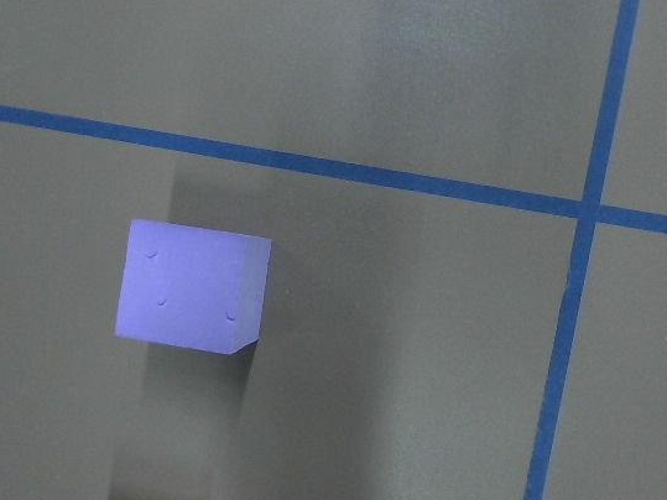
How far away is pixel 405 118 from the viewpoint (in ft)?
1.103

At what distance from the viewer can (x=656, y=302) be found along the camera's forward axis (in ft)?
1.052

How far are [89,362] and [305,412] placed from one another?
13.9 centimetres

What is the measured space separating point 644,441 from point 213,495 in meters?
0.252

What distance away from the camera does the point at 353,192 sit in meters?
0.339

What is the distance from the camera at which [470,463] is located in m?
0.330

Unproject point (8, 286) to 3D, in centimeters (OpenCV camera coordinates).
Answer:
(-20.8, 2.3, 36.0)

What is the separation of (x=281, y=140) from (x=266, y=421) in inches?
6.67

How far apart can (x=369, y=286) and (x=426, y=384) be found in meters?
0.066

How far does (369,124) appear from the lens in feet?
1.110

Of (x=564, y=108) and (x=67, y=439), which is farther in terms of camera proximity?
(x=67, y=439)

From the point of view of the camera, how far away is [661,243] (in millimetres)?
321

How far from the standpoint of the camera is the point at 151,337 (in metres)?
0.286

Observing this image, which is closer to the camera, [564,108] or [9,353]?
[564,108]

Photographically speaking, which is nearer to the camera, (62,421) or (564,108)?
(564,108)

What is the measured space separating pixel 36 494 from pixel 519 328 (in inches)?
12.44

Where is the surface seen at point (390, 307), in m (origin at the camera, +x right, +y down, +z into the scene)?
(0.033, 0.034, 0.336)

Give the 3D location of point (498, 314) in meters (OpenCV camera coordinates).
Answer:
(0.095, 0.037, 0.329)

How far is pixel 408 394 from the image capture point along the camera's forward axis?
334mm

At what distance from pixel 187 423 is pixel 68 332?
0.095m

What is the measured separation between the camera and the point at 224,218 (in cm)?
34.7
